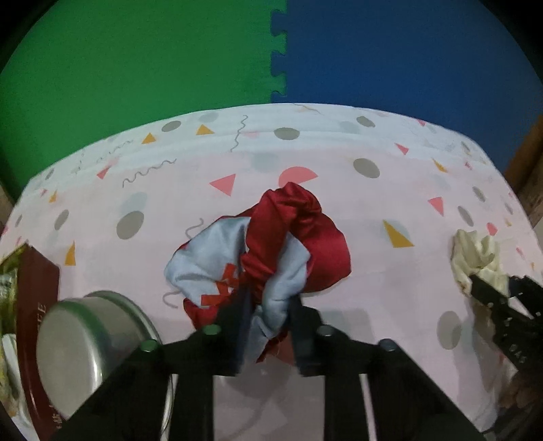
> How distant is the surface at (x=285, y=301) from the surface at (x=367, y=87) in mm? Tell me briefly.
I'd say 374 millimeters.
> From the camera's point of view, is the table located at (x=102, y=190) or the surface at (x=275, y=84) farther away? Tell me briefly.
The surface at (x=275, y=84) is the more distant one.
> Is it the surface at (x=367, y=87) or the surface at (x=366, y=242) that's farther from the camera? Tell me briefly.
Looks like the surface at (x=367, y=87).
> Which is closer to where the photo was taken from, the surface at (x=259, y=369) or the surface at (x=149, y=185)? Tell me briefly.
The surface at (x=259, y=369), by the look of it.
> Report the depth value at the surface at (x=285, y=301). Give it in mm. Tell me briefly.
The surface at (x=285, y=301) sits about 102 millimeters away.
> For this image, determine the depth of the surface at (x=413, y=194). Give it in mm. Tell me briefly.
Estimated at 183 millimeters.
